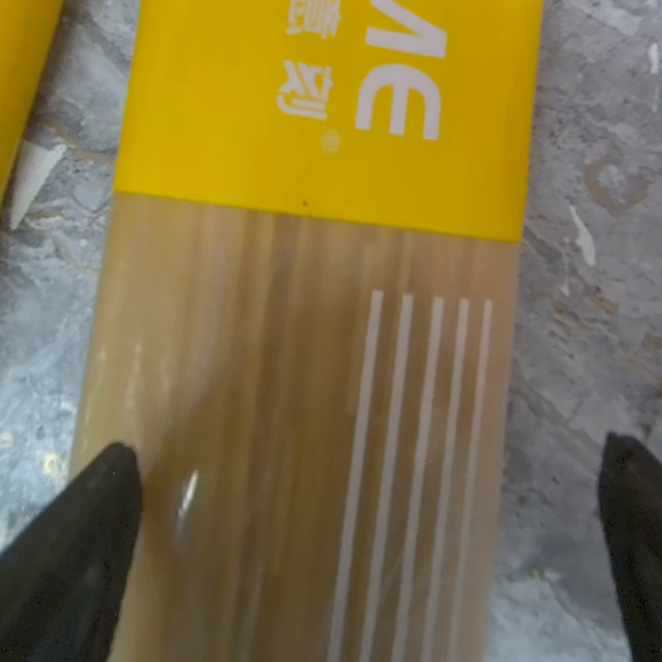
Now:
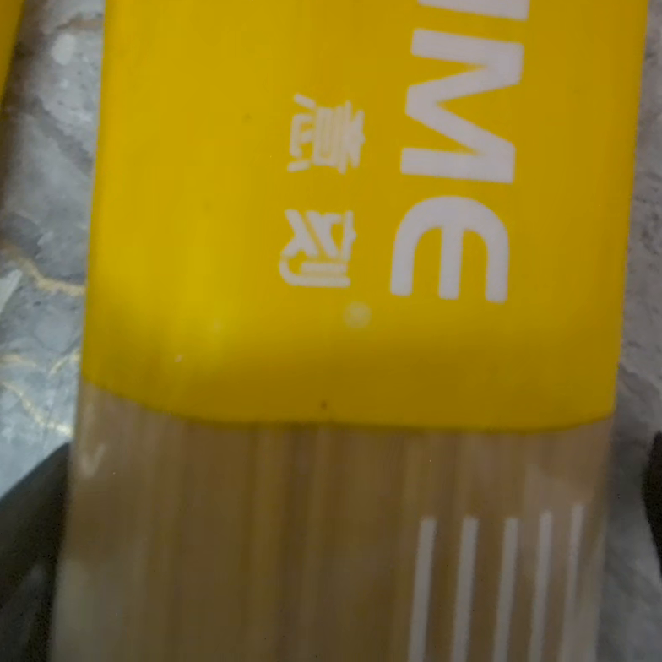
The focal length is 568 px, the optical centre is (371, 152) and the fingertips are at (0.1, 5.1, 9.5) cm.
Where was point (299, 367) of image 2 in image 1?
[287, 174]
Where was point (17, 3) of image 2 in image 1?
out of view
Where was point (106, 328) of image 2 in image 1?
[147, 150]
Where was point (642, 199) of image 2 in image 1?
[550, 106]
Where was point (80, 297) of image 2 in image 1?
[112, 167]
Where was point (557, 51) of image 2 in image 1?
out of view
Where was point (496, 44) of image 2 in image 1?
out of view
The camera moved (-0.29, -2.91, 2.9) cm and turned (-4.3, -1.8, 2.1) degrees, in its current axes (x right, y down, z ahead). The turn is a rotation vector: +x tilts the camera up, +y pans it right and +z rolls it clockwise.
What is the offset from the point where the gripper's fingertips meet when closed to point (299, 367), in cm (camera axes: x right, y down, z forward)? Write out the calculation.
Same point in image 1: (287, 174)
Lens distortion: small
Corrected for the turn = (287, 174) rotated by (4.3, 1.8, -2.1) degrees = (305, 134)
Parallax in y = 134 - 367 = -233 px
Pixels from centre = 134 - 152 = -18 px
Depth = (focal length × move down - pixels from centre × move ahead) / parallax = (568 × (-2.91) - (-18) × 2.9) / (-233) = (-1652.88 - (-52.2)) / (-233) = -1600.68 / (-233) = 6.9 cm
Right of the camera ≈ -0.9 cm
Down from the camera ≈ 2.4 cm
Offset = (right, down, depth) - fingertips = (-0.9, 2.4, 6.9) - (0.1, 5.1, 9.5) = (-1.0, -2.7, -2.6) cm
Between the fingers? no
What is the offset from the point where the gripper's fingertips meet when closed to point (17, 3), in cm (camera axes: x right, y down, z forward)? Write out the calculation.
Same point in image 1: out of view, so can't triangulate
Estimated depth ≈ 9.6 cm
Right of the camera ≈ -6.0 cm
Down from the camera ≈ -2.3 cm
Offset = (right, down, depth) - fingertips = (-6.0, -2.3, 9.6) - (0.1, 5.1, 9.5) = (-6.1, -7.4, 0.1) cm
Between the fingers? no
